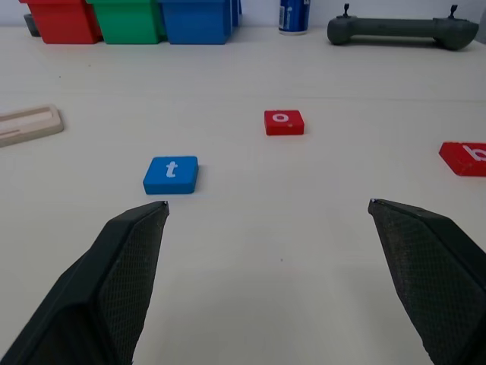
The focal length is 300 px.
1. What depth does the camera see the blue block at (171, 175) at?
0.184 meters
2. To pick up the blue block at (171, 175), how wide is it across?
0.031 meters
